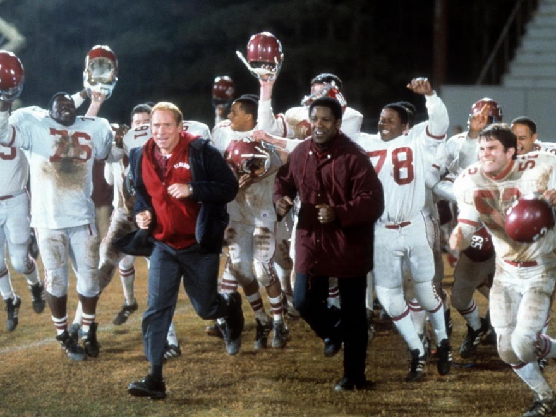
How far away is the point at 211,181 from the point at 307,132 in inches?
147

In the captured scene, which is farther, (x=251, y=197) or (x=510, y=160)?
(x=251, y=197)

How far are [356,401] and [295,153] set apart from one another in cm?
179

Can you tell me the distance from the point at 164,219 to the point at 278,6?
32051 millimetres

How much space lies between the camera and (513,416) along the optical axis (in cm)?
1022

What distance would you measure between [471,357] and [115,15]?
106 feet

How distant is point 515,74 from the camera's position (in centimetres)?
3728

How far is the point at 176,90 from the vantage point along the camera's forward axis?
4411 centimetres

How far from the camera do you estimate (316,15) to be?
42401 mm

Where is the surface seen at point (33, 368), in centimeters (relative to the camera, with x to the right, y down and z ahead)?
(-194, 126, 1282)

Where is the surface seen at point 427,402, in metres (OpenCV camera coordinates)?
(1.01, 1.31, 10.88)

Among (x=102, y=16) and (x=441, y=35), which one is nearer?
(x=441, y=35)

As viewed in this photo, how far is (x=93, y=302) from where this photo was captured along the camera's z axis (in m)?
13.6

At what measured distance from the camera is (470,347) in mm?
13404

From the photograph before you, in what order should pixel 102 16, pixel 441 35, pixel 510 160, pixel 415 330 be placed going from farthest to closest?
pixel 102 16, pixel 441 35, pixel 415 330, pixel 510 160

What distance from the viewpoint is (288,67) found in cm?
4250

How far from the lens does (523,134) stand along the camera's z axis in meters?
12.0

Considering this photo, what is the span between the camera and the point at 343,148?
11.0 metres

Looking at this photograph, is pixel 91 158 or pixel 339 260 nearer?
pixel 339 260

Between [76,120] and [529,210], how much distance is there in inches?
211

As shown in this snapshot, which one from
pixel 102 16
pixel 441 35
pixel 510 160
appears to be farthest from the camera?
pixel 102 16

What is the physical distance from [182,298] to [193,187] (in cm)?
879

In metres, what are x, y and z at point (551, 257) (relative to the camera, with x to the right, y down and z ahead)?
(1.70, 0.31, 10.05)
